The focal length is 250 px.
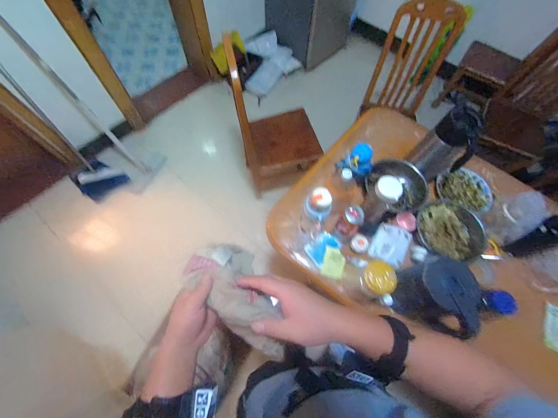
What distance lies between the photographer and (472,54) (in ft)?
6.634

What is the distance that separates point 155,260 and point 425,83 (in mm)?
2233

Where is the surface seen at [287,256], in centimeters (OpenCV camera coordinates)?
(2.8, 16.4, 84.7)

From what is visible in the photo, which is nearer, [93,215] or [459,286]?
[459,286]

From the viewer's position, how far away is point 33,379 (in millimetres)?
609

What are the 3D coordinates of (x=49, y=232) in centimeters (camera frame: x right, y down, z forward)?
(-153.1, 15.4, 164.2)

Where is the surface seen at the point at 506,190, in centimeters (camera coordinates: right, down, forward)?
(101.6, -8.3, 110.0)

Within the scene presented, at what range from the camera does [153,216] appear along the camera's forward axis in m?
1.852

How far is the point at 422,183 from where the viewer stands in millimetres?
887

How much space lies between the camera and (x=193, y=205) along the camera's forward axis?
1958 mm

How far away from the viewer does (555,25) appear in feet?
4.869

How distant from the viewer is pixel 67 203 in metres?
1.694

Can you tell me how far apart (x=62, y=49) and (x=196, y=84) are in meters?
0.997

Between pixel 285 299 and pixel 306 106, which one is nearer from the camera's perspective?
pixel 285 299

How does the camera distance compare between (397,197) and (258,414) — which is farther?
(397,197)

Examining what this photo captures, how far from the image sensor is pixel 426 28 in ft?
4.126

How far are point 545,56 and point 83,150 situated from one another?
2.815m

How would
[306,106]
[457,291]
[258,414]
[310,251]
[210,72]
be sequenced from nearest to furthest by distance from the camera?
[258,414] → [457,291] → [310,251] → [210,72] → [306,106]

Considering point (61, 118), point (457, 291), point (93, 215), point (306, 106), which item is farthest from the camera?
point (306, 106)

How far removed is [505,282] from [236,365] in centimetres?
98.2

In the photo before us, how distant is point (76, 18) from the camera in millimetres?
1306

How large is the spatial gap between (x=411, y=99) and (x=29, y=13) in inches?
82.09

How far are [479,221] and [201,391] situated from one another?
93.6cm
